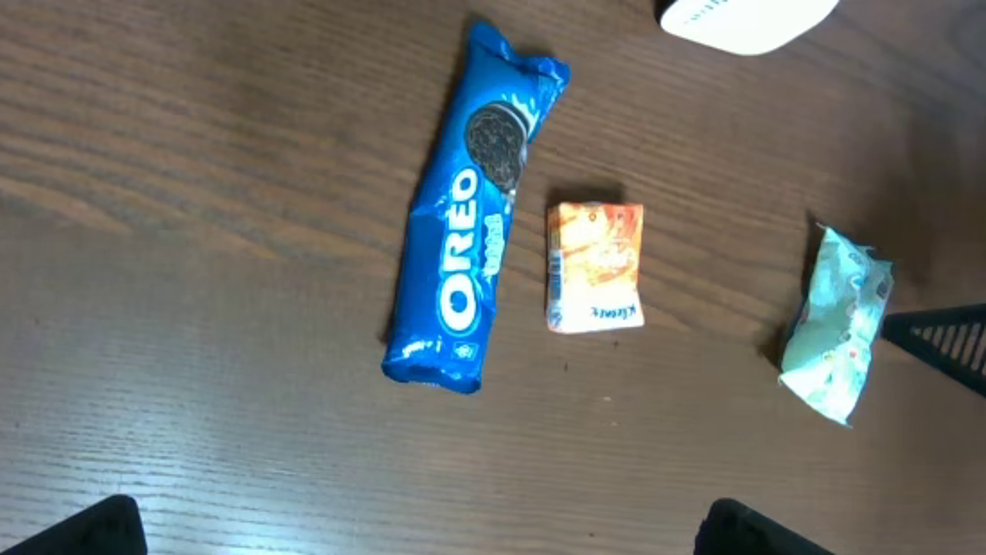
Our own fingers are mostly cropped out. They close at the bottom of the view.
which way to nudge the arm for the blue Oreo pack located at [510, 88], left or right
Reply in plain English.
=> Right.
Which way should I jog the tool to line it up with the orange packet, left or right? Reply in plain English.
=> right
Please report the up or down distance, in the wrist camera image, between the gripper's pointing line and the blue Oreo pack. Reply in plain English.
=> Shift 1.9 inches up to line up.
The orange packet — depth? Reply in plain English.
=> The camera is 13.0 inches from the orange packet.
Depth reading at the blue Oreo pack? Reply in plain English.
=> Roughly 12.1 inches.
